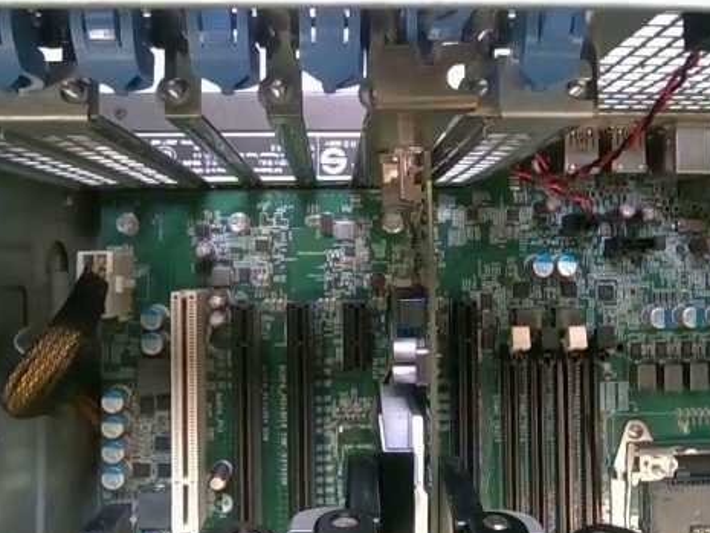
Find the distance between the CPU socket at (704, 513) and the camera. Give it in cm.
23.3 centimeters.
Let me know the depth of the surface at (472, 472). Give it in cm.
22.7 centimeters.
